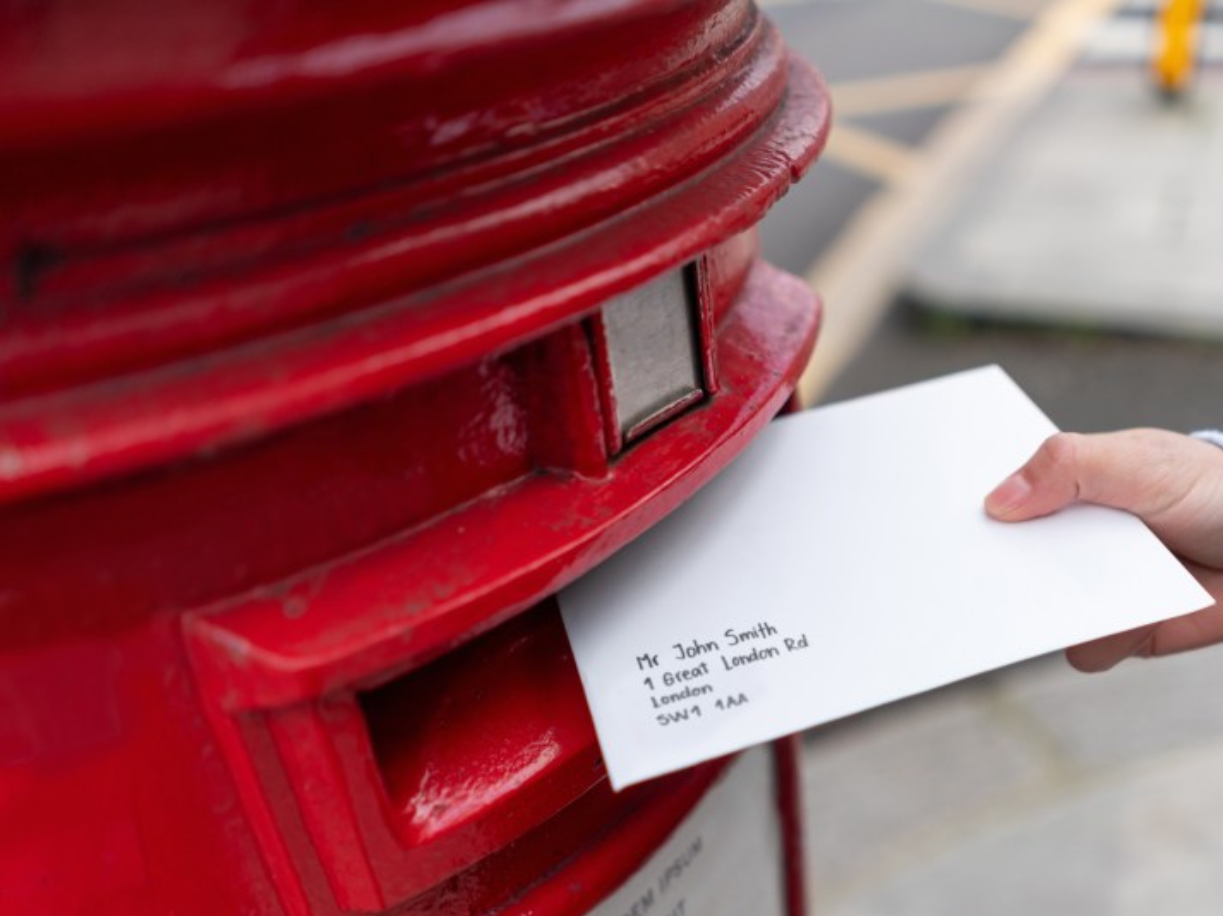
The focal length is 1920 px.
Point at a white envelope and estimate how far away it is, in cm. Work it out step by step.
Pixel: (848, 578)
Edges: (580, 661), (1141, 522)
Size in pixels = sqrt((1141 - 580)^2 + (661 - 522)^2) = 578 px
Actual size ≈ 18.3 cm
Depth = focal length * actual size / size in pixels = 1920 * 18.3 / 578 = 60.8 cm
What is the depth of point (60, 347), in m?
0.446
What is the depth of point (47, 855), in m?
0.499
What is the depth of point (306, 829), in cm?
52.2
